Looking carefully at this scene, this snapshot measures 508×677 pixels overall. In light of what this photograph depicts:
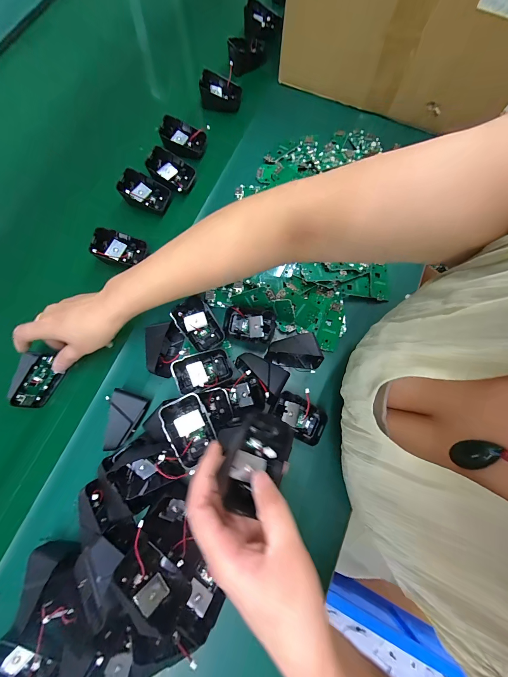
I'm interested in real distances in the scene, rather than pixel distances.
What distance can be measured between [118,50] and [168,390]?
5.153ft

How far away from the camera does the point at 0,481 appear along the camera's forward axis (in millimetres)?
1153

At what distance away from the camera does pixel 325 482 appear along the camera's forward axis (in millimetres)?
345

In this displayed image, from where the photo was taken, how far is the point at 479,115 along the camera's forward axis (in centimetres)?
42.6

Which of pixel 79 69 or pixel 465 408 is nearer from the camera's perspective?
pixel 465 408

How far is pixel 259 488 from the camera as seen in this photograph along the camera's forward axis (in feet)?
0.624

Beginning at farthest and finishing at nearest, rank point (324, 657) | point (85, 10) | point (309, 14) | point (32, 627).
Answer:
point (85, 10), point (309, 14), point (32, 627), point (324, 657)

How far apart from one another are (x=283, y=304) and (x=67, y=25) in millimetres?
1585

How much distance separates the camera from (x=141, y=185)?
0.411m

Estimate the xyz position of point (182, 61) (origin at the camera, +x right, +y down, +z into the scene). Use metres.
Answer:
(-0.299, -1.159, 1.127)

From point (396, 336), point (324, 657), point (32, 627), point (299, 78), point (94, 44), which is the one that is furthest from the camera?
point (94, 44)

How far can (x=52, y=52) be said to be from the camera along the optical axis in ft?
3.749

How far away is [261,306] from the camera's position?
0.353 metres

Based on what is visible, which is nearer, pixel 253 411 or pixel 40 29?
pixel 253 411

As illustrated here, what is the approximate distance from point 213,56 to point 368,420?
4.946 feet

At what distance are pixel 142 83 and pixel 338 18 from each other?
1335mm

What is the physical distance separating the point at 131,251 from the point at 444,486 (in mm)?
433

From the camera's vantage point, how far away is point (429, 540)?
0.172m

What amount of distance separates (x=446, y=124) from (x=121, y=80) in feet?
4.913

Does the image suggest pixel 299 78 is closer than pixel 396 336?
No

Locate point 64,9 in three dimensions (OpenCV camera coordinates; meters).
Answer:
(-0.711, -1.237, 1.013)

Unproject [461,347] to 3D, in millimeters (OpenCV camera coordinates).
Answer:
(134, 6, 174)

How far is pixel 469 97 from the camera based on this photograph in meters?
0.416
